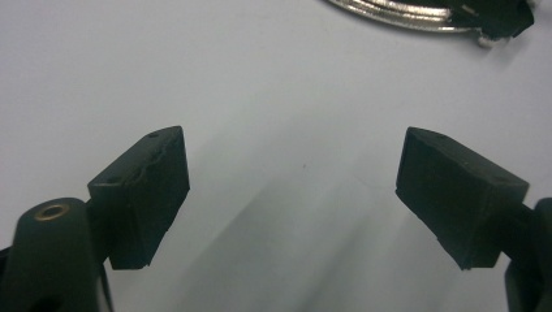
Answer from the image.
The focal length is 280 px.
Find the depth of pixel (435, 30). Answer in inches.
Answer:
It's about 6.9in away.
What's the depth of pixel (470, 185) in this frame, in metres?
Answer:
The camera is 0.070m from pixel (470, 185).
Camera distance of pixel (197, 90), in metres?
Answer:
Estimated at 0.159m.
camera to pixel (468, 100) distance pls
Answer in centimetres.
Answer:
Somewhere near 14.8cm.
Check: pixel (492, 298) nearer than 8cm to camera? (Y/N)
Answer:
N.
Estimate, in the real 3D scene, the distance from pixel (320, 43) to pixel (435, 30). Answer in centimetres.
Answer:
About 7.2cm apart.
